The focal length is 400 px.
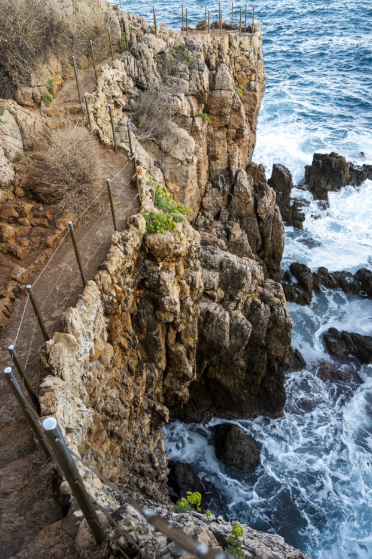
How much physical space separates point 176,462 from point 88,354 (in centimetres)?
686

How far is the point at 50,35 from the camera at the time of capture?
13.0m

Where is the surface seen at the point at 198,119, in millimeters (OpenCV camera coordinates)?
(491, -6267, 15608)

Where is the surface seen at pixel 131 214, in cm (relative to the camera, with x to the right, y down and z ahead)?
(-120, -142, 875)

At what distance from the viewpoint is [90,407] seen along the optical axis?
261 inches

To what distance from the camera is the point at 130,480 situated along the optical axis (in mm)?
7972

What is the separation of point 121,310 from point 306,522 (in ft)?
27.0

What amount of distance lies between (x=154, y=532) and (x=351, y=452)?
35.0 feet

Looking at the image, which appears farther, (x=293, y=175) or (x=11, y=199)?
(x=293, y=175)

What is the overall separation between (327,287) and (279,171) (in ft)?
25.1

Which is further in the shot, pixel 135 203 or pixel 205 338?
pixel 205 338

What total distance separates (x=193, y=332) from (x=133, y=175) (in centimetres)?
420

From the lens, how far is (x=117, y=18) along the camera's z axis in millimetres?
15439

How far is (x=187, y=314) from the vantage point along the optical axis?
31.5 feet

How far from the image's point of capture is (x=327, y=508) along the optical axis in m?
11.4

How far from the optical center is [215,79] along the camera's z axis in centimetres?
1638

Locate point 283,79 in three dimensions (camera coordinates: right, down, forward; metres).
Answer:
(8.90, -18.26, 36.44)

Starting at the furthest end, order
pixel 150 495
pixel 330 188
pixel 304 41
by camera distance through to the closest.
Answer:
pixel 304 41, pixel 330 188, pixel 150 495

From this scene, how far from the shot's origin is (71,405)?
571 centimetres

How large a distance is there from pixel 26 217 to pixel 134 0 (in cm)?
5136

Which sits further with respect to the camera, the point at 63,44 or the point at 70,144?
the point at 63,44

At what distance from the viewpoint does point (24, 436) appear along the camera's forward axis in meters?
5.14

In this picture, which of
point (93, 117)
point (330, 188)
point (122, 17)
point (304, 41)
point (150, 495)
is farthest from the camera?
point (304, 41)
